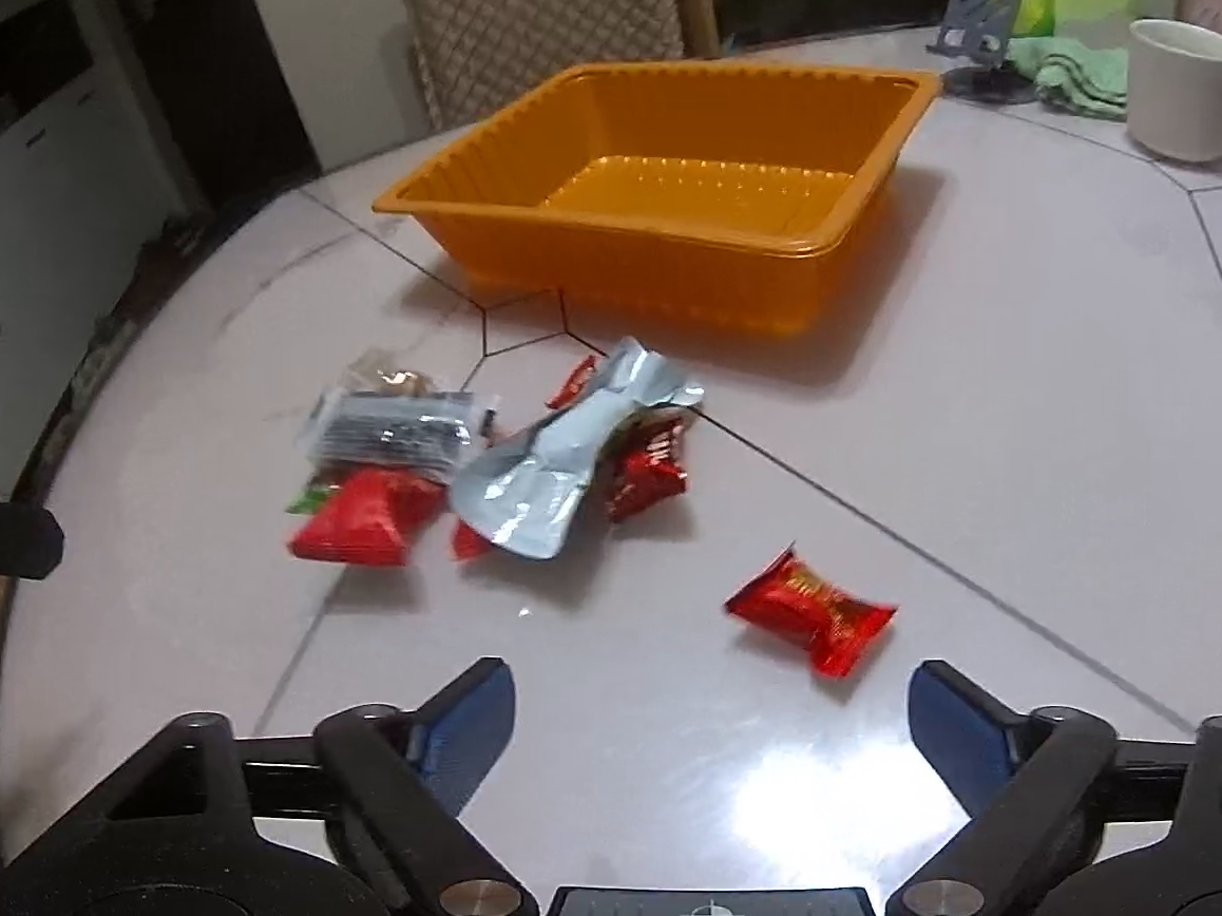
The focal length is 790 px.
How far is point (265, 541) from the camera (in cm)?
33.3
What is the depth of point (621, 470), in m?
0.299
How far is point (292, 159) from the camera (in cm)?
258.9
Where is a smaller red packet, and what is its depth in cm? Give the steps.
Pixel: (791, 603)
Edge pixels: (759, 575), (868, 647)
Apparent size = √((868 - 759)² + (647 - 575)²) = 131 px
Actual size ≈ 4.2 cm
Distance from the camera = focal length · actual size / apparent size = 790 · 4.2 / 131 = 25.3 cm
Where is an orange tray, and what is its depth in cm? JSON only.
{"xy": [714, 193], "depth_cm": 47.2}
